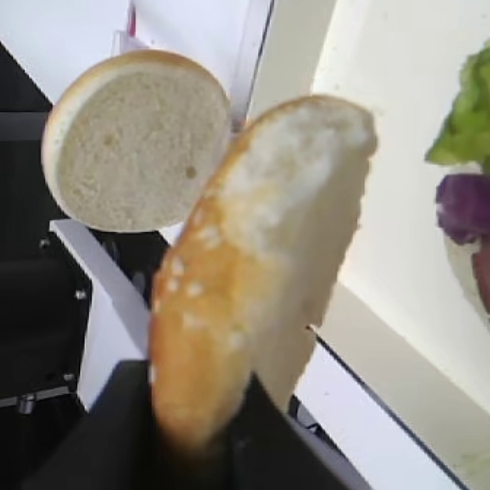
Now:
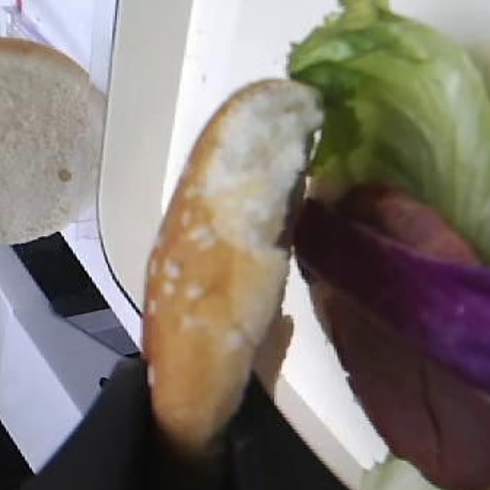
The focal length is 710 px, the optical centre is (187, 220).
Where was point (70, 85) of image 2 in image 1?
[207, 93]
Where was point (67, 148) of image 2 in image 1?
[197, 148]
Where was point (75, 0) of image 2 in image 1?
[200, 24]
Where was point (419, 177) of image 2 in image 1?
out of view
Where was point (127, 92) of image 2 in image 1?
[266, 98]
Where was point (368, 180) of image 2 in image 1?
out of view
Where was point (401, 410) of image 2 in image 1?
out of view
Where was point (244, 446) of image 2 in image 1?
on the gripper
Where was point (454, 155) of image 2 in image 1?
out of view
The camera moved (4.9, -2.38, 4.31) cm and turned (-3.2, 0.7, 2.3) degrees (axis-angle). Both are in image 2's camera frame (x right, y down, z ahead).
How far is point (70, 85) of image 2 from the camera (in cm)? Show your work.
Match in image 1: (207, 93)
Lens distortion: small
Without the rotation = (207, 93) rotated by (3.2, -0.7, -2.3) degrees = (193, 51)
Disparity in x = 193 - 70 = 123 px
Pixels from centre = 193 - 187 = 6 px
Depth = (focal length * move right - pixels from centre * move ahead) / disparity = (710 * 4.9 - 6 * 4.31) / 123 = (3479 - 25.86) / 123 = 3453.14 / 123 = 28.1 cm
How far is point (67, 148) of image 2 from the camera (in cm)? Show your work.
Match in image 1: (197, 148)
Lens distortion: small
Without the rotation = (197, 148) rotated by (3.2, -0.7, -2.3) degrees = (185, 108)
Disparity in x = 185 - 67 = 118 px
Pixels from centre = 185 - 187 = -2 px
Depth = (focal length * move right - pixels from centre * move ahead) / disparity = (710 * 4.9 - (-2) * 4.31) / 118 = (3479 - (-8.62)) / 118 = 3487.62 / 118 = 29.6 cm
